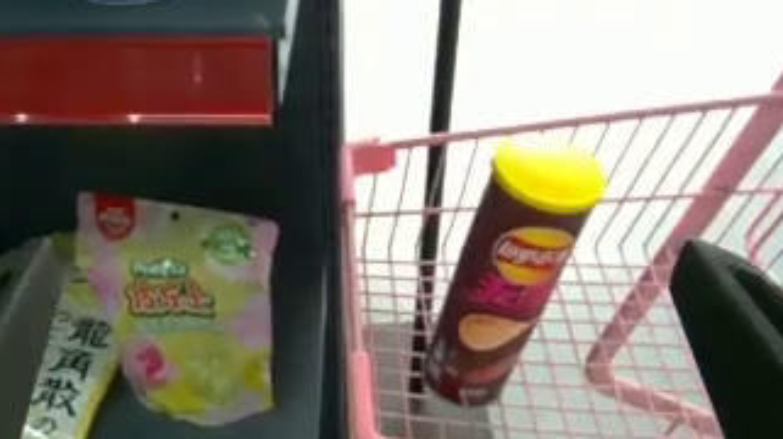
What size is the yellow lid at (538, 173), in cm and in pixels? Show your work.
Real size ≈ 6.7 cm
Endpoints: (494, 164), (604, 188)
Apparent size = √((604 − 494)² + (188 − 164)²) = 113 px
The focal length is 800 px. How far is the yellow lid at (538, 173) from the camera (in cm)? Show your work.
Depth = focal length × real size ÷ apparent size = 800 × 6.7 ÷ 113 = 47.4 cm
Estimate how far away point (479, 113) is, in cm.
205.7
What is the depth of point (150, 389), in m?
0.710
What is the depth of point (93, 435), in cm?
71.9
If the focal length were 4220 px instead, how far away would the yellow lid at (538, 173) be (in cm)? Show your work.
Depth = focal length × real size ÷ apparent size = 4220 × 6.7 ÷ 113 = 250.2 cm
